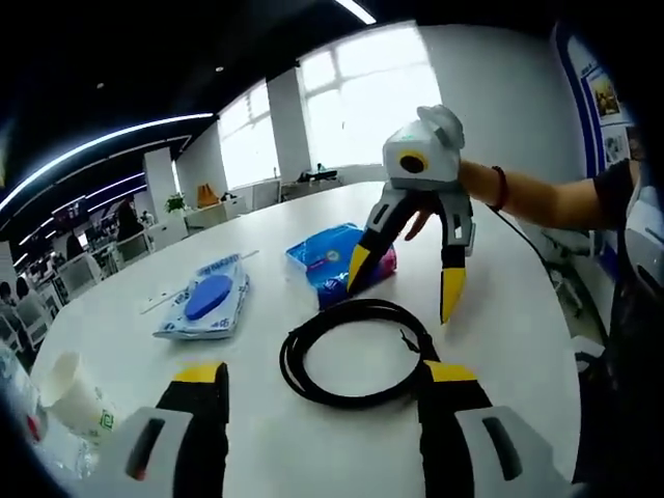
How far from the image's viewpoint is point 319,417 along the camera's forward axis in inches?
5.10

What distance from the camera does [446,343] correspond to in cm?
17.1

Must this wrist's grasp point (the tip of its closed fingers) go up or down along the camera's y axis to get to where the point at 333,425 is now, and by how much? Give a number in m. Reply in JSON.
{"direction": "down", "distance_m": 0.060}

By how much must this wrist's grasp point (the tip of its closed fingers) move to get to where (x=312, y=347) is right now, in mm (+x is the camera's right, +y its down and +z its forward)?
(-12, 28, 74)

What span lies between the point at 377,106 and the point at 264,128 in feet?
6.289

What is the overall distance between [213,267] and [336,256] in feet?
0.831

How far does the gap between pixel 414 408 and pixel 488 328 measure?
116mm

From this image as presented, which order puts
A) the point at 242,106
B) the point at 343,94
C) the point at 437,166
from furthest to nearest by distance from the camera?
the point at 242,106, the point at 343,94, the point at 437,166

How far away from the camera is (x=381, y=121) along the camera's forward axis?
6.701ft

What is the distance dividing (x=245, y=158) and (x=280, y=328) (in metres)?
4.055

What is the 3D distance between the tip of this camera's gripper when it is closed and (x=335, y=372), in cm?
5.9

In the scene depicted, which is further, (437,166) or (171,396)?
(437,166)

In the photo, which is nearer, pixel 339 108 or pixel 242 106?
pixel 339 108

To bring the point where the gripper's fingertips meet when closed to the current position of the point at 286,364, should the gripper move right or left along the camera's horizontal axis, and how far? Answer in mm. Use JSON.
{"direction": "left", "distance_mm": 34}

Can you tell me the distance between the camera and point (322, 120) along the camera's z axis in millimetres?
2445

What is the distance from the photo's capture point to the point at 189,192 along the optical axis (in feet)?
15.335

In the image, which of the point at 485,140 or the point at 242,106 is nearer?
the point at 485,140

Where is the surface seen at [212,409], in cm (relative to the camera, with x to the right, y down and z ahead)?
(-4.5, 5.6, 6.3)

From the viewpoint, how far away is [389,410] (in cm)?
12.6

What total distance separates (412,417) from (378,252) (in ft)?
0.534

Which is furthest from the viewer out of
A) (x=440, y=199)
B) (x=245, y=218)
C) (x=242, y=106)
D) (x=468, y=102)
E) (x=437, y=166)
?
(x=242, y=106)

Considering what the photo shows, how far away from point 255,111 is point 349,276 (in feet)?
12.934

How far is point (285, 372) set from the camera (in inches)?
6.44

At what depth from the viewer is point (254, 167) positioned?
3.413 m

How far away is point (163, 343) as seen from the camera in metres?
0.214

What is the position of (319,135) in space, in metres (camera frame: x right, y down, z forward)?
(-0.122, -1.693, 2.563)

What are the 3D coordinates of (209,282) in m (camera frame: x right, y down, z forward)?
(-0.199, 0.031, 0.330)
